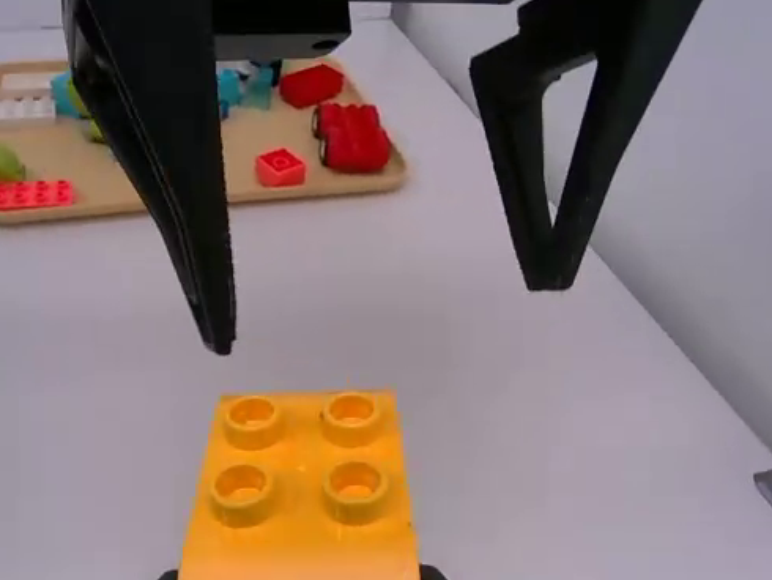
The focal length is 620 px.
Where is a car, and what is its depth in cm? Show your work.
Location: (350, 133)
Opposite edges: (317, 137), (388, 137)
Span in the image = 388 - 317 = 71 px
Real span ≈ 6.4 cm
Distance from the camera = focal length × real span / span in the image = 620 × 6.4 / 71 = 55.9 cm
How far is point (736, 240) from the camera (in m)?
0.43
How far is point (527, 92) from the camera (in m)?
0.18
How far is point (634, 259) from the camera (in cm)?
51.6
